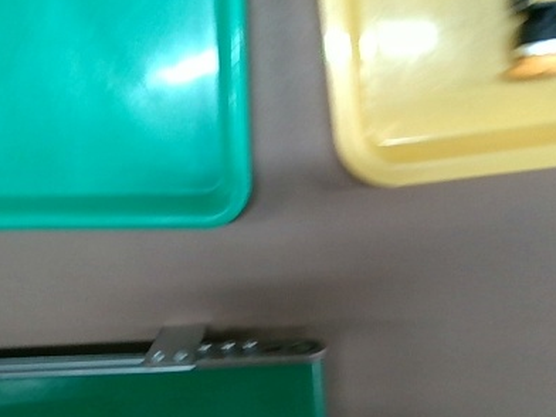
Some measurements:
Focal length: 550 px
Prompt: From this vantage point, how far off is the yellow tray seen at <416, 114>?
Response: approx. 371 mm

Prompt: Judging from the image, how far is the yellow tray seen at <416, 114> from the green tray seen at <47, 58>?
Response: approx. 252 mm

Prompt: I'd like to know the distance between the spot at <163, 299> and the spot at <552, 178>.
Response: approx. 283 mm

